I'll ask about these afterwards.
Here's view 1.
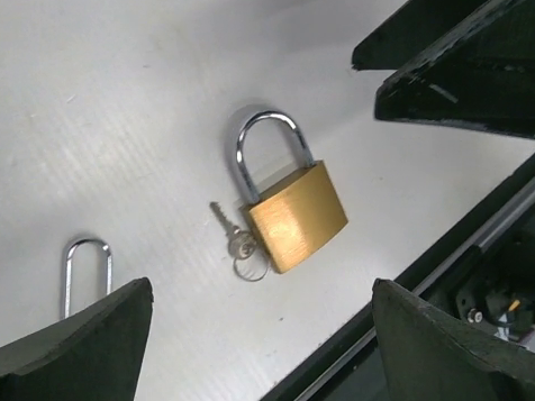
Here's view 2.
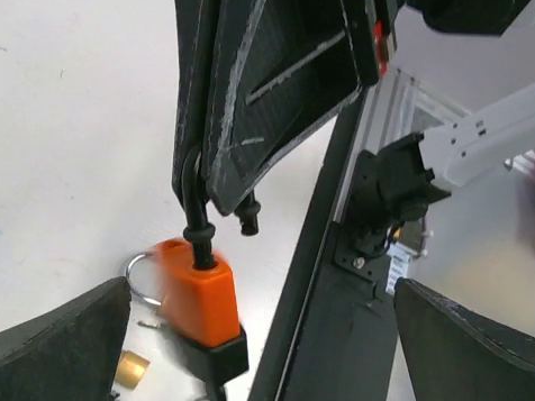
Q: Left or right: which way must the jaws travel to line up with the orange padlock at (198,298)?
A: Left
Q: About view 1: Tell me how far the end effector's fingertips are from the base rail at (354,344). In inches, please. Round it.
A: 9 in
